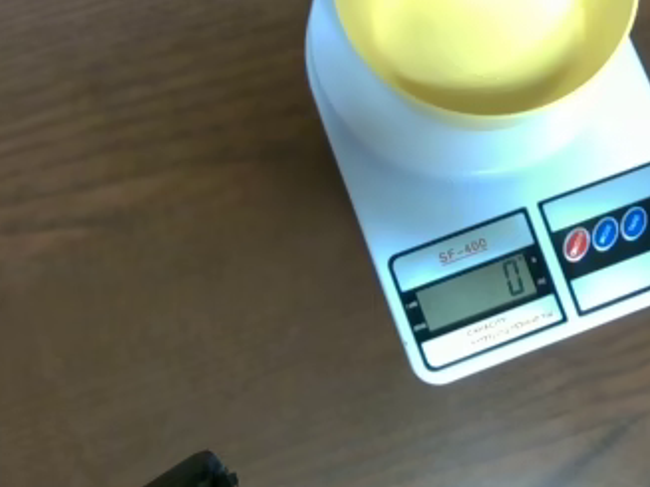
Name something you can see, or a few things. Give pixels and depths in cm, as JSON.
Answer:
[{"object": "white scale", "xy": [557, 261], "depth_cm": 28.0}, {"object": "pale-yellow bowl", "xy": [484, 2], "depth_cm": 28.2}]

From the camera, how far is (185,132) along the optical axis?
0.344 meters

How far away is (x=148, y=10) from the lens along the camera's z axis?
0.362 metres

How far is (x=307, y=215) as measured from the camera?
12.76 inches

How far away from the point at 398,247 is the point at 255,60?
129mm

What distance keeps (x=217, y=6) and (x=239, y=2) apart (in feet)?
0.038

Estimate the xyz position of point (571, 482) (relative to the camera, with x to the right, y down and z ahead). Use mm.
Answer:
(112, 109, 276)

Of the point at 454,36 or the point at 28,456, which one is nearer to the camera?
the point at 454,36

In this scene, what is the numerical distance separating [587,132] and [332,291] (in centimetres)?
14.1

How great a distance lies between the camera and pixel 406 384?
0.299 metres

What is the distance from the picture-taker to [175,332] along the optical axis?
1.061 feet

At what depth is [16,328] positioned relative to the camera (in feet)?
1.108

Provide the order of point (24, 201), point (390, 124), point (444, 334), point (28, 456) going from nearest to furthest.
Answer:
point (390, 124) → point (444, 334) → point (28, 456) → point (24, 201)

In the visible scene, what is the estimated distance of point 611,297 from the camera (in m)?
0.275

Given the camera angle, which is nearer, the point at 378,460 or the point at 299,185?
the point at 378,460

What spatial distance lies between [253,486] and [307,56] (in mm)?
199

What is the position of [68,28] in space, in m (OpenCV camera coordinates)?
(-0.129, -0.110, 0.368)

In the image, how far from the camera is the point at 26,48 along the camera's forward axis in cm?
36.9
